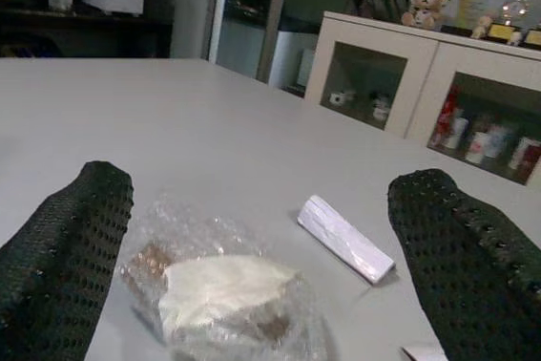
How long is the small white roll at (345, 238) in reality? approximately 9.5 cm
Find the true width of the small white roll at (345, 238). approximately 3.0 cm
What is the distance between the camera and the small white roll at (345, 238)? approximately 33.7 cm
